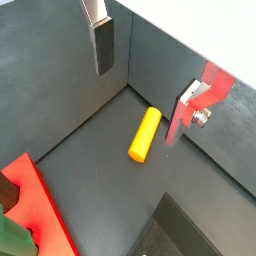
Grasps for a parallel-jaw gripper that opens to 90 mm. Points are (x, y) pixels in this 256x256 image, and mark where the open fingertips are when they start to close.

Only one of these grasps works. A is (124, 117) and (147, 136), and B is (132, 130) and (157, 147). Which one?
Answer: B

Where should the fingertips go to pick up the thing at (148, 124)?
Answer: [[134, 129], [157, 142]]

